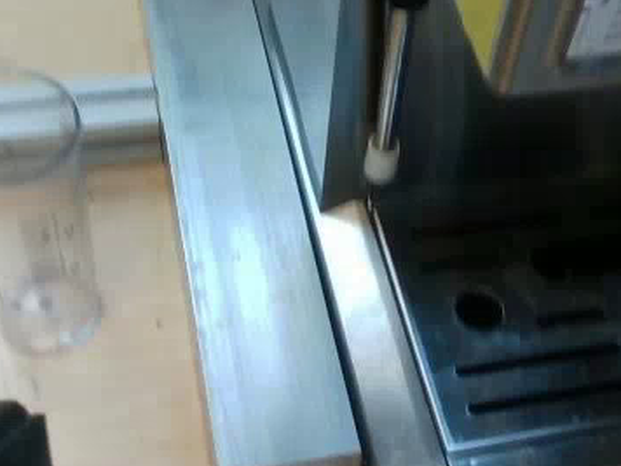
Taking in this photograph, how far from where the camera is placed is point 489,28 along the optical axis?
0.225m

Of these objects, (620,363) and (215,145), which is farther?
(215,145)

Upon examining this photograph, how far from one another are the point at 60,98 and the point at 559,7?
8.42 inches

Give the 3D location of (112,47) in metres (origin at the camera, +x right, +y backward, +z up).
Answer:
(-0.100, -0.541, 0.093)

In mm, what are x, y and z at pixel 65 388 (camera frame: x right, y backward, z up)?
(-98, -432, -62)

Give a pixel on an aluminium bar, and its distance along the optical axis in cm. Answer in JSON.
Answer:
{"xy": [231, 224], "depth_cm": 42.1}

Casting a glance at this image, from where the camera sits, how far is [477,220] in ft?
1.381

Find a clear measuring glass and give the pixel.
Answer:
(13, 215)

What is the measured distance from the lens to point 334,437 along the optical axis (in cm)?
36.9

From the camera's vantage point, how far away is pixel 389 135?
0.385m

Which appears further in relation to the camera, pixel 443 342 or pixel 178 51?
pixel 178 51

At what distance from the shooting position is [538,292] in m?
0.404

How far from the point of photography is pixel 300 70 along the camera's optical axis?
17.02 inches

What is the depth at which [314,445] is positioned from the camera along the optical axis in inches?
14.46

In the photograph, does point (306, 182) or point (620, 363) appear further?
point (306, 182)

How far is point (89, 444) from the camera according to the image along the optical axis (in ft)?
1.374

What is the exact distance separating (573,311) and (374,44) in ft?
0.425

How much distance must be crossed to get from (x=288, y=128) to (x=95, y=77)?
0.126 metres

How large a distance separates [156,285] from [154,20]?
0.400 ft
